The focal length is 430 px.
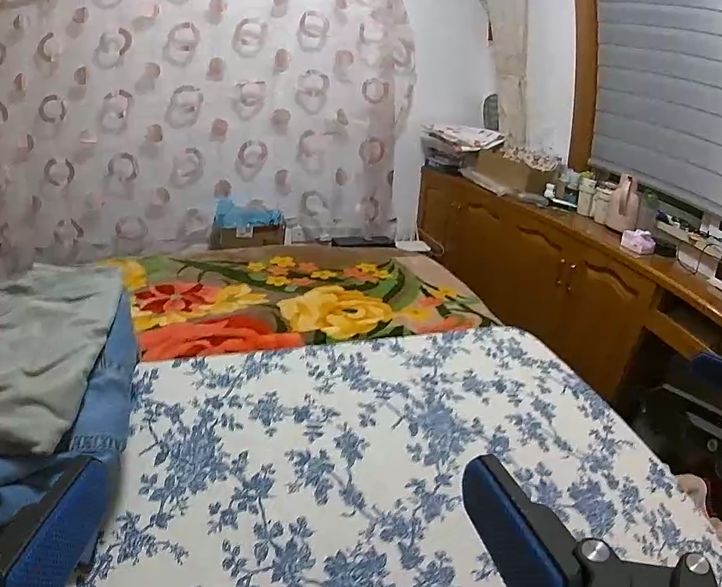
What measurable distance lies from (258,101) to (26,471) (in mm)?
2048

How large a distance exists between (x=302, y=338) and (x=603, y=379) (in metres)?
1.12

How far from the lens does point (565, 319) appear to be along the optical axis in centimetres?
154.8

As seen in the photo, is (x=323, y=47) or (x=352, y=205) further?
(x=352, y=205)

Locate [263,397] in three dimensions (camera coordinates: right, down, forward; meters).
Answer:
(-0.093, 0.101, 0.397)

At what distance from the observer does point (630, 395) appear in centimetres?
136.2

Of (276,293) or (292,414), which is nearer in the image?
(292,414)

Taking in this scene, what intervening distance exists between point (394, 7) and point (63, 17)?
1.66 meters

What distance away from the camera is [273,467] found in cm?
31.9

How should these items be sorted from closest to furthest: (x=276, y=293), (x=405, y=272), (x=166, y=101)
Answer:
1. (x=276, y=293)
2. (x=405, y=272)
3. (x=166, y=101)

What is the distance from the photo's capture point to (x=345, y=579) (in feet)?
0.78

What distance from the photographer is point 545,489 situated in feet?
1.08

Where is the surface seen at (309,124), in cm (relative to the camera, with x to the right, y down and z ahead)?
(-23.3, -86.2, 204.3)

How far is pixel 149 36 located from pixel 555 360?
2.06 m

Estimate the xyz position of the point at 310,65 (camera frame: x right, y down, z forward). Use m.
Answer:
(-0.204, -1.150, 1.923)

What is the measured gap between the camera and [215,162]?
1948mm

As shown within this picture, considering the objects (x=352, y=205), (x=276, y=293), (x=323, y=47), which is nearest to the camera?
(x=276, y=293)

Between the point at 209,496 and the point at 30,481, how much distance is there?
13.8 cm

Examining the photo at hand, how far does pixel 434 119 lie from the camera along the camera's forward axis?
2.28 meters

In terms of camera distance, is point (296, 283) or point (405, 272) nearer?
point (296, 283)

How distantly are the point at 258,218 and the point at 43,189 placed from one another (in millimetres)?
1105

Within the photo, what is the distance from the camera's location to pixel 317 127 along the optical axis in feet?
6.76

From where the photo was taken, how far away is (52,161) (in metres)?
1.59
